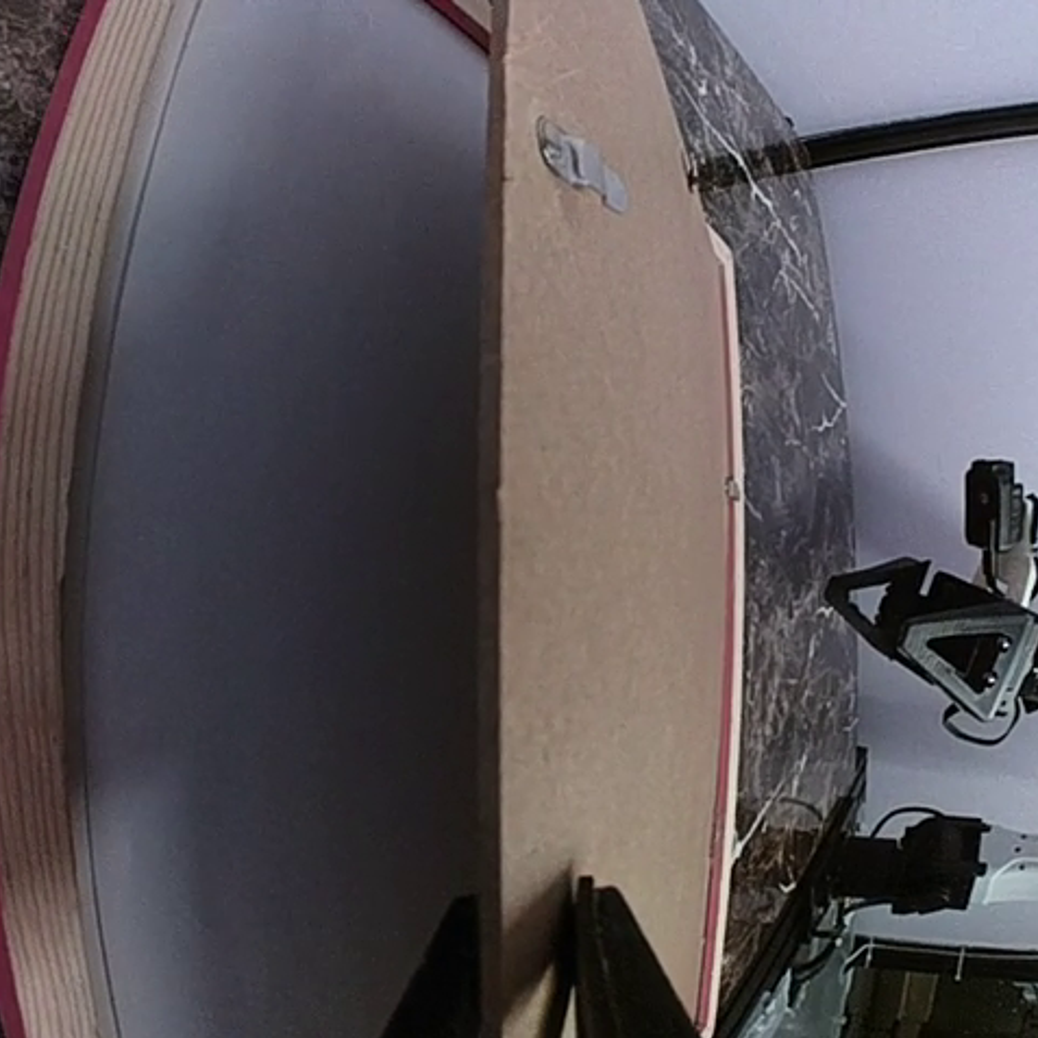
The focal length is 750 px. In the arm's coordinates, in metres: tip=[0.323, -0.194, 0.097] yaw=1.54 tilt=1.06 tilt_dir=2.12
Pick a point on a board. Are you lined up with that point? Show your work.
Board: at (603, 547)
Going straight down, the gripper lands at: (202, 807)
Error right in the picture ≈ 0.016 m
Error up in the picture ≈ 0.052 m
Picture right, in the arm's axes = (cos(yaw), sin(yaw)) = (cos(1.54), sin(1.54)) = (0.031, 1.000)
Picture up, in the arm's axes = (-sin(yaw), cos(yaw)) = (-1.000, 0.031)
Move = error right × picture right + error up × picture up = 0.016 × (0.031, 1.000) + 0.052 × (-1.000, 0.031) = (-0.052, 0.018) m
New position = tip + move = (0.323, -0.194) + (-0.052, 0.018) = (0.271, -0.176) m
Distance to move = √((-0.052)² + 0.018²) = 0.055 m
Lined up (within 0.02 m)? 0.055 ≥ 0.02, so no
